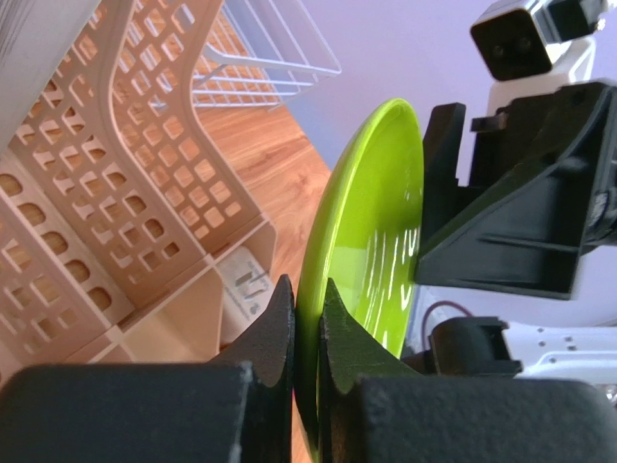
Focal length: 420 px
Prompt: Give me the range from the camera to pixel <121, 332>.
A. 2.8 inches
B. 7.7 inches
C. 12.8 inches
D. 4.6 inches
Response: B

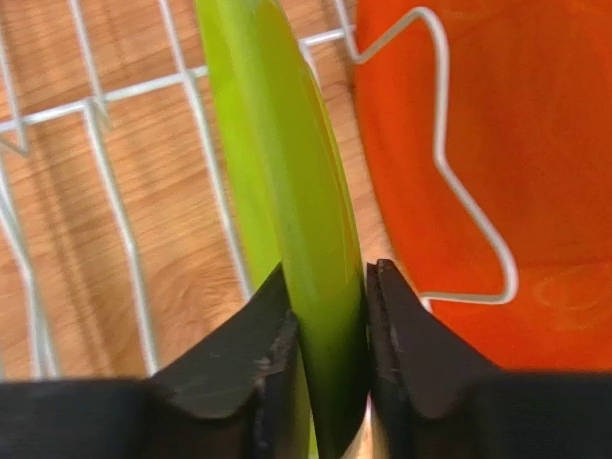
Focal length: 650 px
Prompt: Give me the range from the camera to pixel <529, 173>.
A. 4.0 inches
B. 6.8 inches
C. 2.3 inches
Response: B

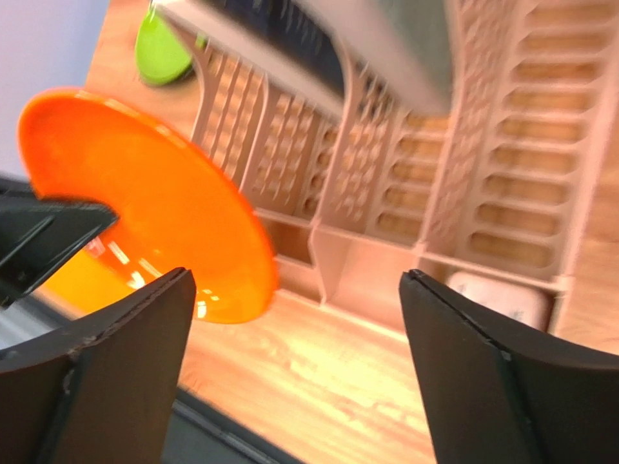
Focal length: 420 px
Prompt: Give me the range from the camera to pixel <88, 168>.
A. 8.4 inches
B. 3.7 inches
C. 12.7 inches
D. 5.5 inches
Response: A

